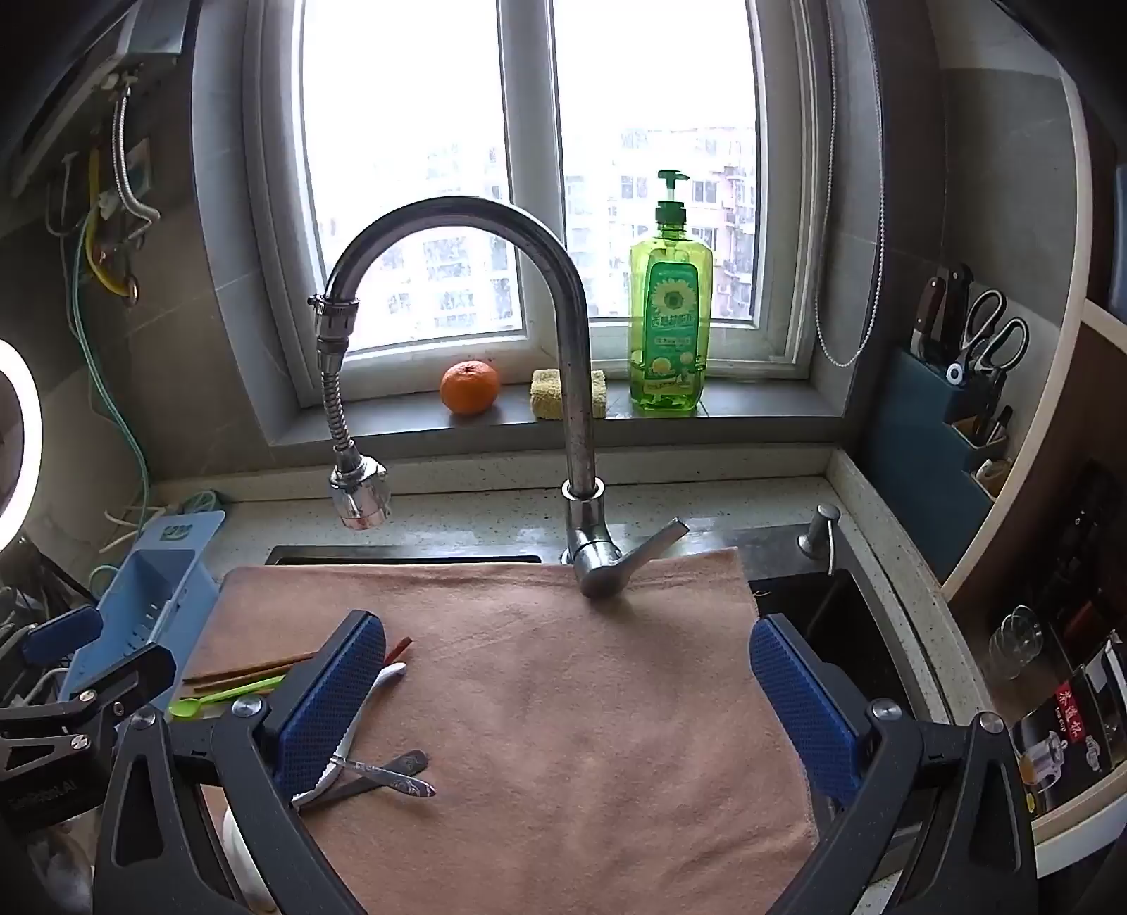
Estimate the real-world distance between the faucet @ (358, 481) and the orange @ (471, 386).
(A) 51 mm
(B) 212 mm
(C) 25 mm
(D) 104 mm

B

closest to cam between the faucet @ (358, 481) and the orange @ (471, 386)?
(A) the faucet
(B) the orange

A

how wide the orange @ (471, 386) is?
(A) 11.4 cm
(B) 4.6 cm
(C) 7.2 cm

C

